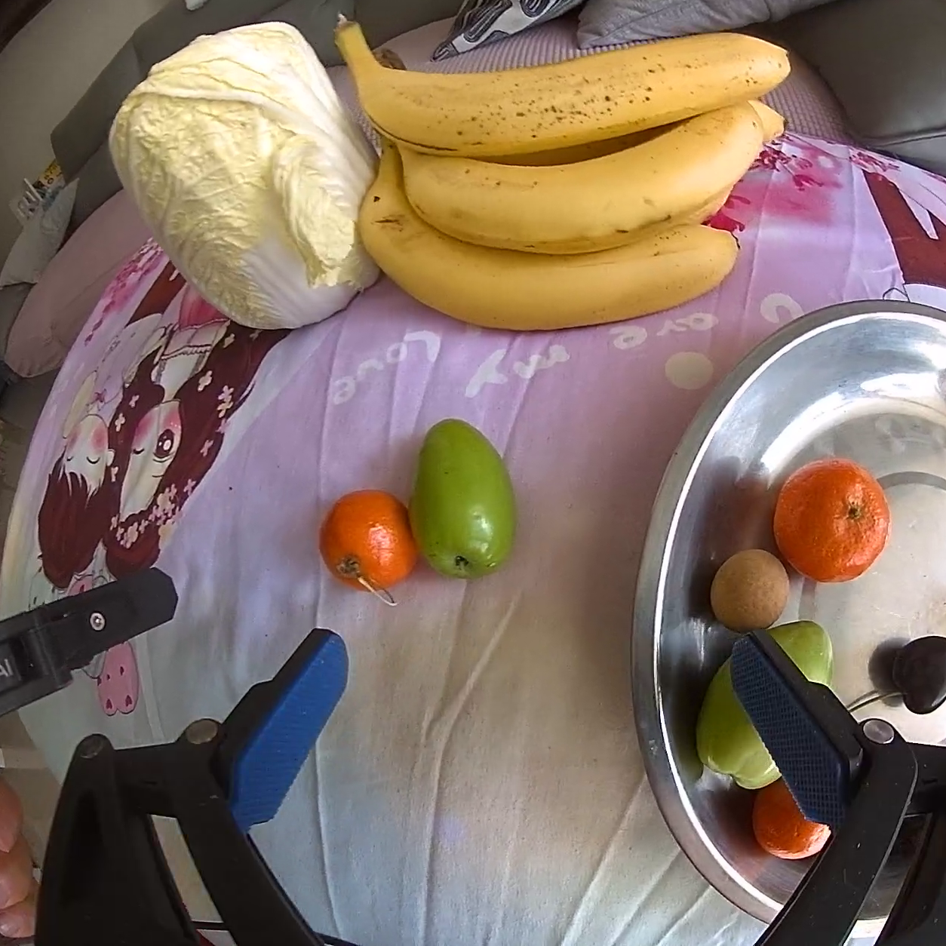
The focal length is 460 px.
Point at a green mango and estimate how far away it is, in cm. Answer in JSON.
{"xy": [461, 509], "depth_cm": 14.6}
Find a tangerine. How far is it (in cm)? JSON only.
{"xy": [830, 520], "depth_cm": 11.8}
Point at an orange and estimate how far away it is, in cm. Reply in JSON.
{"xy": [369, 542], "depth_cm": 15.0}
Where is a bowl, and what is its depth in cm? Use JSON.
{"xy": [686, 493], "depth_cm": 13.0}
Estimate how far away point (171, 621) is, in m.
0.188
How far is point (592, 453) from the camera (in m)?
0.171
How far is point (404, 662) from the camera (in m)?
0.162
